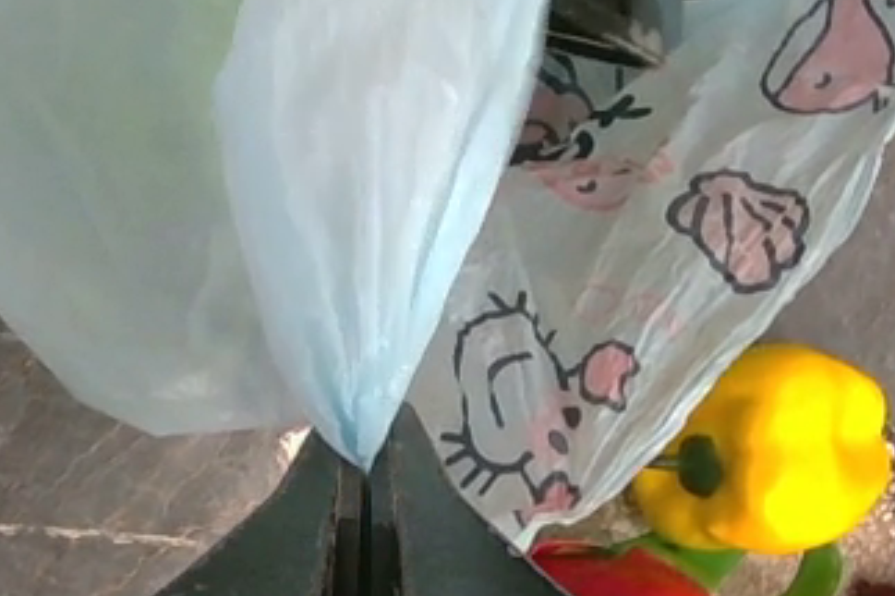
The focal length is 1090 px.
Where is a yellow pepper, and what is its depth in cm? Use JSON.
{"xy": [774, 469], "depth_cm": 34.2}
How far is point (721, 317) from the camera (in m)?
0.289
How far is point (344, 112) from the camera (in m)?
0.143
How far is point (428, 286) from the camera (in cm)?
13.5
